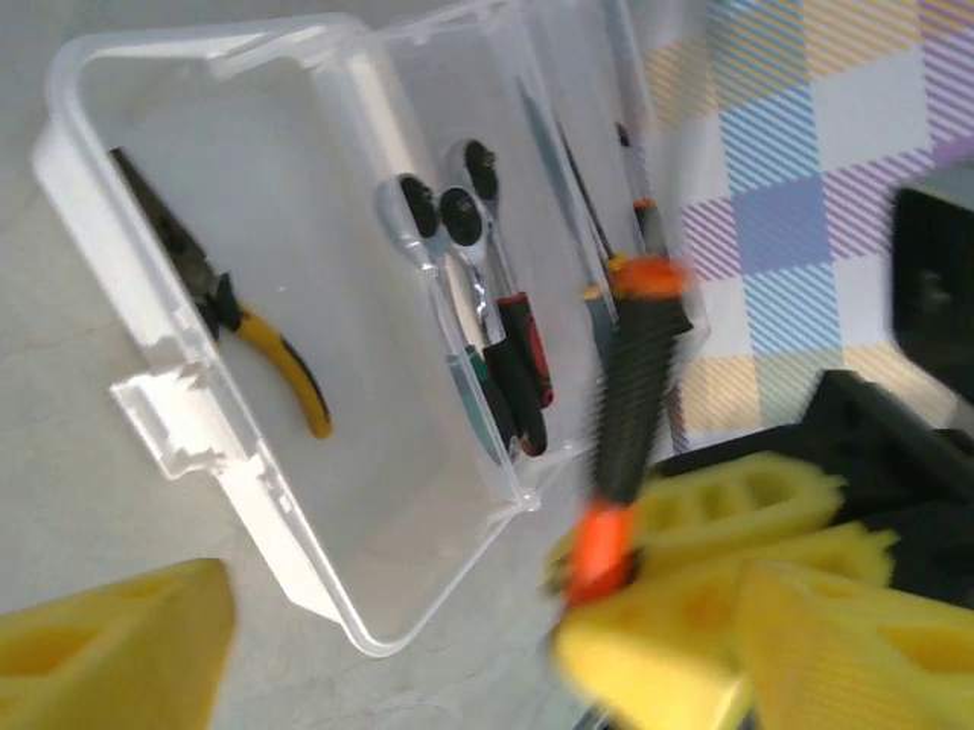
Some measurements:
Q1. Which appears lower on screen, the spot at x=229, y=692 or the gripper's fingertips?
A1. The spot at x=229, y=692.

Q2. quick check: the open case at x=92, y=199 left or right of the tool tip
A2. Left.

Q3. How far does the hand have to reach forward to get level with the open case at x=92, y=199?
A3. Roughly 14.2 cm.

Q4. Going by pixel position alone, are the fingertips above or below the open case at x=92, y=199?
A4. Below.

